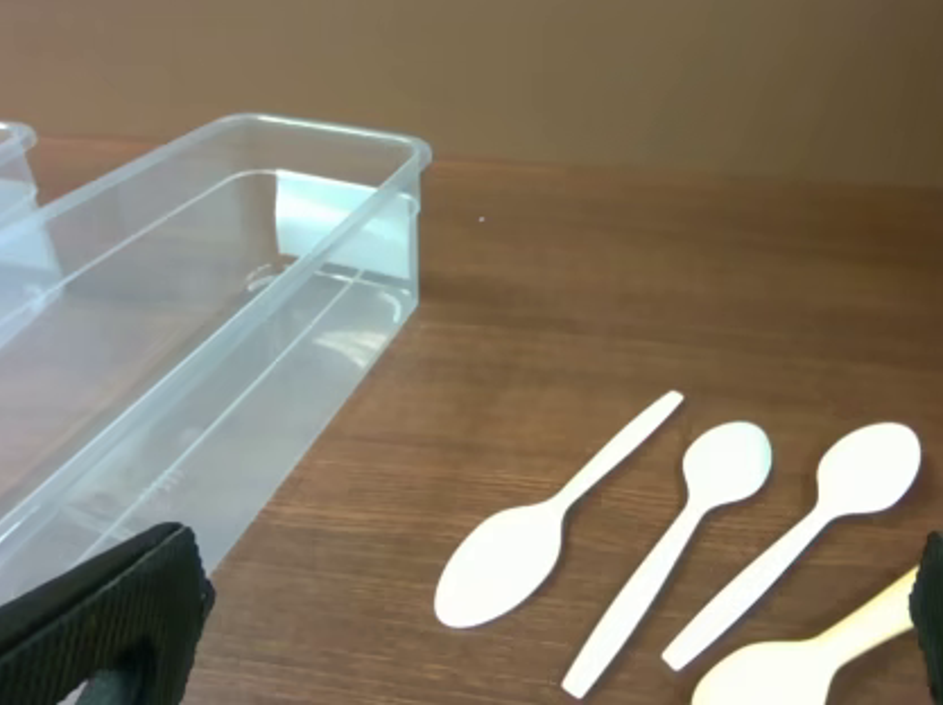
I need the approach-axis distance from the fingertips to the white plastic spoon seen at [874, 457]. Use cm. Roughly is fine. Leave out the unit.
21
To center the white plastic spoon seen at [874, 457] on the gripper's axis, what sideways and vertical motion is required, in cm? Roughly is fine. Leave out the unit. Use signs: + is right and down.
(+15, +14)
